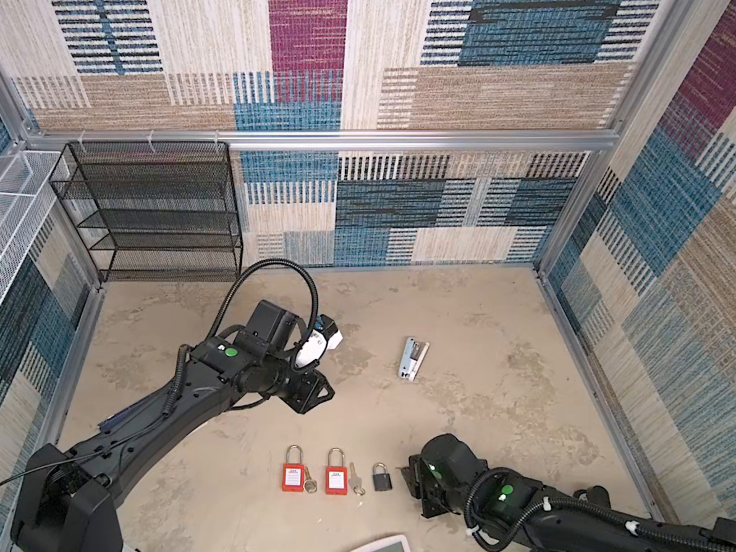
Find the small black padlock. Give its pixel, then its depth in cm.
(382, 481), 88.2 cm
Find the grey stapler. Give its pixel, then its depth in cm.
(415, 351), 105.0 cm
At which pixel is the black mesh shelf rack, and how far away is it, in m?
(149, 211), 1.132 m
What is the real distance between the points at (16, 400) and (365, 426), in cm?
69.0
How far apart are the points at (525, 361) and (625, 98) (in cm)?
56.6
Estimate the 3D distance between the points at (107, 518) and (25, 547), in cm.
9.0
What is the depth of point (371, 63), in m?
0.876
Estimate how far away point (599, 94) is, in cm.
93.9
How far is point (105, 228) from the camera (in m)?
1.125
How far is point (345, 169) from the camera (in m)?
1.063
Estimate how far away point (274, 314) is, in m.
0.632
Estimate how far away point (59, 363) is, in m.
1.090
